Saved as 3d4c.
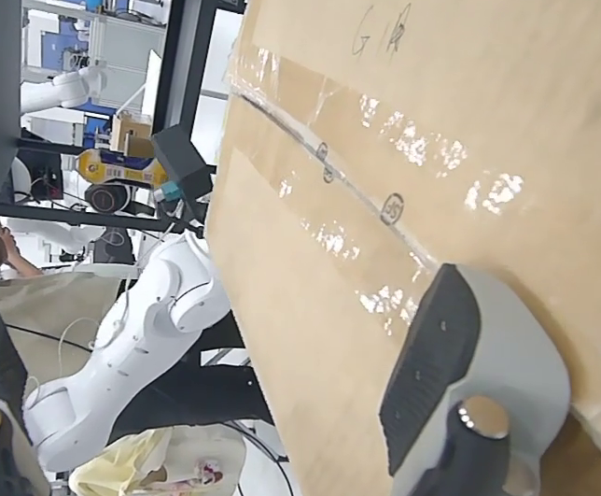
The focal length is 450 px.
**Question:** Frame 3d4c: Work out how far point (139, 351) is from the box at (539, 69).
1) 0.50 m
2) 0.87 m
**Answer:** 1

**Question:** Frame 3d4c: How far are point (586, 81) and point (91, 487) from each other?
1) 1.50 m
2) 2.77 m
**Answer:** 1

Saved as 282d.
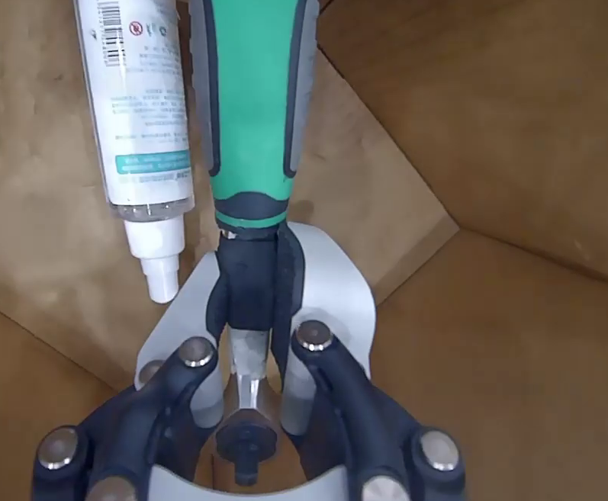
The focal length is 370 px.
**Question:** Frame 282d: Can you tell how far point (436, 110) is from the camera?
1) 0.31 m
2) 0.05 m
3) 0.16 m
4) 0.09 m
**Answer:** 3

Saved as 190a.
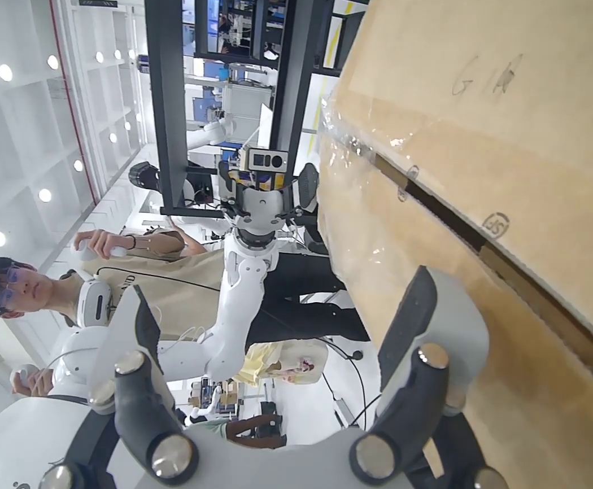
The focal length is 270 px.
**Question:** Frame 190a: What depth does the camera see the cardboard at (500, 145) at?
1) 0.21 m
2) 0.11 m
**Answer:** 2

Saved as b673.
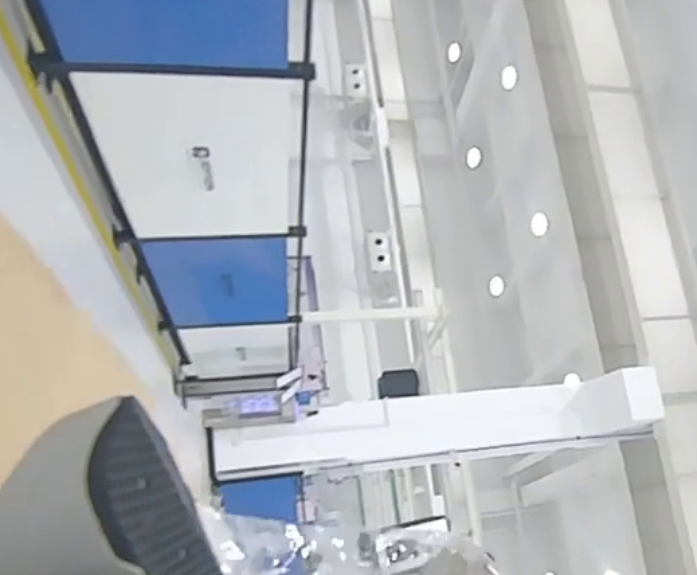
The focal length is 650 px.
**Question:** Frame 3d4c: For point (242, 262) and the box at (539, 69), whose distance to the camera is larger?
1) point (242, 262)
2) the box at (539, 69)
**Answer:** 1

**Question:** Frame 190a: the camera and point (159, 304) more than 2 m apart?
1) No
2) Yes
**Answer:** 1

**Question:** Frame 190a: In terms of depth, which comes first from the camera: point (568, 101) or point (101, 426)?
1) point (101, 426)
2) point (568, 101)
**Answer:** 1

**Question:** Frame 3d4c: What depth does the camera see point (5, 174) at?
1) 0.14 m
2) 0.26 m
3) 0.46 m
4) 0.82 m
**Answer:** 4

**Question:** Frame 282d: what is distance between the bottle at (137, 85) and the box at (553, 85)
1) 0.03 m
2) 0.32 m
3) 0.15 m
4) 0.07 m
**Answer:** 3

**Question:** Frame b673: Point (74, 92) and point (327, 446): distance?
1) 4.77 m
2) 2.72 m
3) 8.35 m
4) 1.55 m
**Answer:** 1

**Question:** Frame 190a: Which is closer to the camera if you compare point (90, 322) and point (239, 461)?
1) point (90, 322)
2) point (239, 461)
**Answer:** 2

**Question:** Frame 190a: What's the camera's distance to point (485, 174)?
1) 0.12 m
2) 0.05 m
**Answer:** 1

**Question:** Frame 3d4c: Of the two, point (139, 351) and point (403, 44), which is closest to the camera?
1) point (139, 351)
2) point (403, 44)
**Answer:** 2

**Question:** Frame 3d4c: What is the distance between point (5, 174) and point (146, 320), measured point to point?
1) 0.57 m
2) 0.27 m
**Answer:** 1

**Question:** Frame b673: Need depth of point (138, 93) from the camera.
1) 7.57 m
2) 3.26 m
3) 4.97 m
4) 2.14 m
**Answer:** 2

